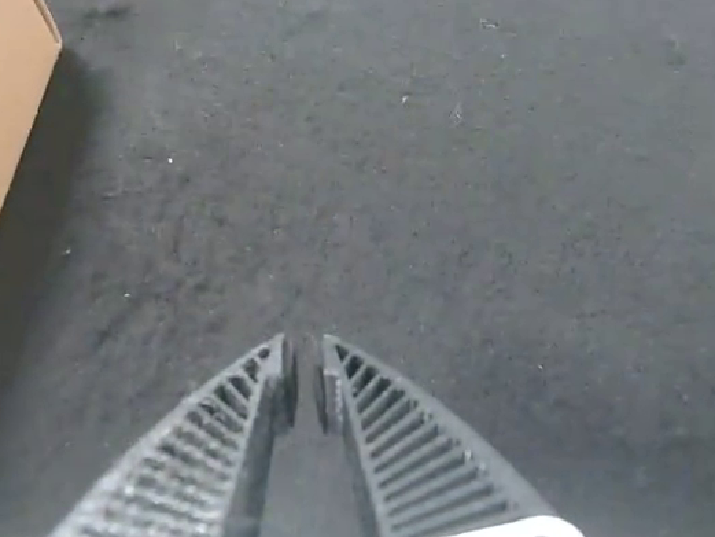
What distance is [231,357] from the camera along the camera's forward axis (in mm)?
197

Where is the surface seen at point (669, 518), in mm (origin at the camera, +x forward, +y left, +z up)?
(173, -87, -70)

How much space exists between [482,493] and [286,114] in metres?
0.182

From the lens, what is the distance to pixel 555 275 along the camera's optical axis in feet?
0.679

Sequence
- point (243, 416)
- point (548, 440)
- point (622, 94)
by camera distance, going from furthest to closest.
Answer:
point (622, 94)
point (548, 440)
point (243, 416)

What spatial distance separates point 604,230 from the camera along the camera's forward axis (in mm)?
214

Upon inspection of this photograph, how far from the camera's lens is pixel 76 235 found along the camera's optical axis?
0.219 metres

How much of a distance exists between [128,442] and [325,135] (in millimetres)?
128

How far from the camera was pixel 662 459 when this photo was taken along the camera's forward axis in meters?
0.180

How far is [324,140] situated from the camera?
235mm

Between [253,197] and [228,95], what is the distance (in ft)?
0.162

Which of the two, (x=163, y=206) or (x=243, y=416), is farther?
(x=163, y=206)

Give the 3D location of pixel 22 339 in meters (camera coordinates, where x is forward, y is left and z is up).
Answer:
(0.203, 0.109, -0.023)

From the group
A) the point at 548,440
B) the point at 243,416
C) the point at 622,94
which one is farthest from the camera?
the point at 622,94

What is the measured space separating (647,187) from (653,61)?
0.060m

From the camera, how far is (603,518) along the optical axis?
174 millimetres

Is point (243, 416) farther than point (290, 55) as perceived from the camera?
No

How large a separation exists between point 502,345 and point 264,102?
13.0 centimetres

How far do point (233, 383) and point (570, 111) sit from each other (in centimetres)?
17.8

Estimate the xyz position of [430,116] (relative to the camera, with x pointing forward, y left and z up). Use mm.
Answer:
(238, -28, 58)

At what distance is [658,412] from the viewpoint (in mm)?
186

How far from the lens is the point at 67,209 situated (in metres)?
0.224

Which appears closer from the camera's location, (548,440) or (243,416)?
(243,416)
